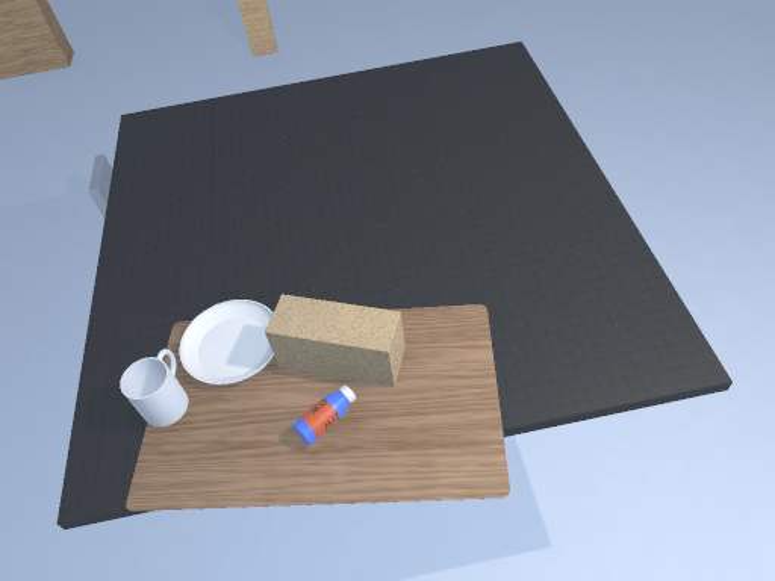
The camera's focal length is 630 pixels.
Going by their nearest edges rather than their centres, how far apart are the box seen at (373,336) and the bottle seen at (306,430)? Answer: 2.6 centimeters
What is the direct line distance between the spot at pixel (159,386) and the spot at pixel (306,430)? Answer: 29.1 centimeters
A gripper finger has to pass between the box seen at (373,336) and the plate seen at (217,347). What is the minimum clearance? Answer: 0.8 centimeters
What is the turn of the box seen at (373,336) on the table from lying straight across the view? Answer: 14°
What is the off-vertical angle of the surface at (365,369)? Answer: 0°
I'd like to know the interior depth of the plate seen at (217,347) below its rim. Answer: 2.1 centimeters
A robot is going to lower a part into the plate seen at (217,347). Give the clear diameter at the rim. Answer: 17.4 centimeters
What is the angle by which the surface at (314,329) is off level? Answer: 0°
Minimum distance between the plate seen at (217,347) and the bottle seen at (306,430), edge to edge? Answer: 12.3 centimeters
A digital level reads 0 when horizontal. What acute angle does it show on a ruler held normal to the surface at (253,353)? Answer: 89°
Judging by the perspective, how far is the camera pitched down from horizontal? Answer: 51°
